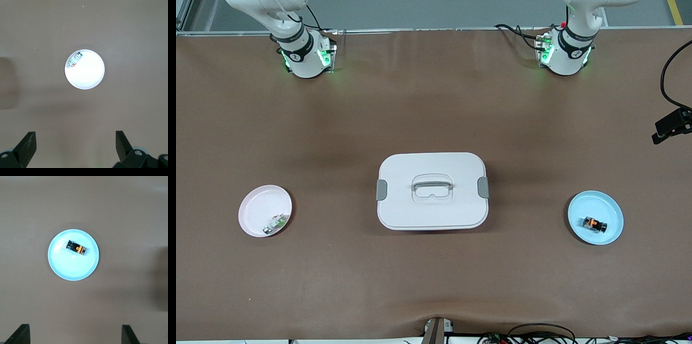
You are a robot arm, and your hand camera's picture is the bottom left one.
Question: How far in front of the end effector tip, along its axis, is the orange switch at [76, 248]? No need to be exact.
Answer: 39 centimeters

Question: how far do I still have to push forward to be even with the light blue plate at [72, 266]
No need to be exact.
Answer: 43 centimeters

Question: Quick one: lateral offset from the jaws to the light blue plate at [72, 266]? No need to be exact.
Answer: Left 4 centimeters

